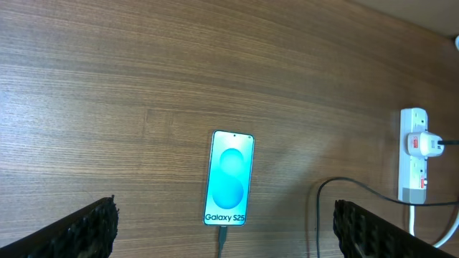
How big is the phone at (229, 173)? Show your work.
Physical size: about 14.5 cm
Edge pixels: (223, 225), (234, 132)
Size in pixels = sqrt((234 - 223)^2 + (225 - 132)^2) = 94 px
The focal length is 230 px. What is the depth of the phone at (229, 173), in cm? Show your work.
Distance = focal length * physical size / size in pixels = 230 * 14.5 / 94 = 35.5 cm
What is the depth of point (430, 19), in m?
0.546
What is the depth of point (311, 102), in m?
0.440
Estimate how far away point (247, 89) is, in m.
0.397
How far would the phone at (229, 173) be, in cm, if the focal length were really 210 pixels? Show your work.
Distance = focal length * physical size / size in pixels = 210 * 14.5 / 94 = 32.4 cm
